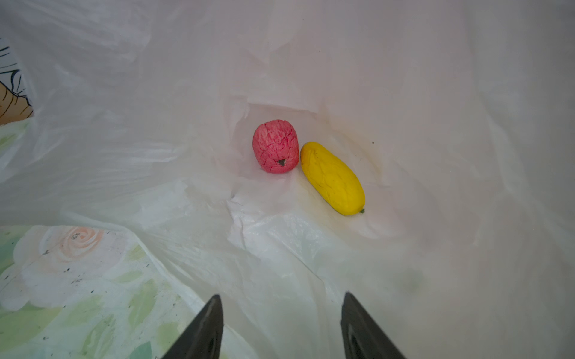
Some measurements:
The object referred to as the yellow oblong fruit is roughly 11 centimeters long.
